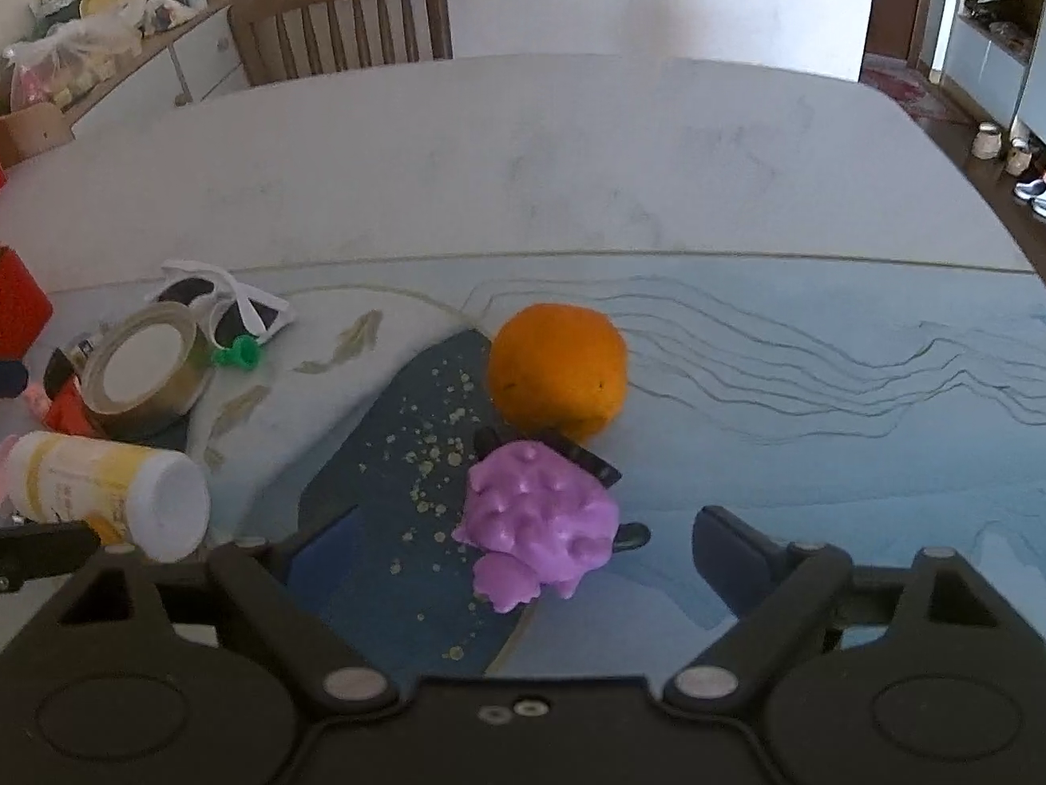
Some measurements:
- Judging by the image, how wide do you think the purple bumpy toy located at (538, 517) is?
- The purple bumpy toy located at (538, 517) is approximately 1.8 inches in width.
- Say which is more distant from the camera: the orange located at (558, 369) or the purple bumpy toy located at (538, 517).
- Of the orange located at (558, 369) and the purple bumpy toy located at (538, 517), the one farther from the camera is the orange.
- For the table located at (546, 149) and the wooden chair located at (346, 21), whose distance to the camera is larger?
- Of the table located at (546, 149) and the wooden chair located at (346, 21), the one farther from the camera is the wooden chair.
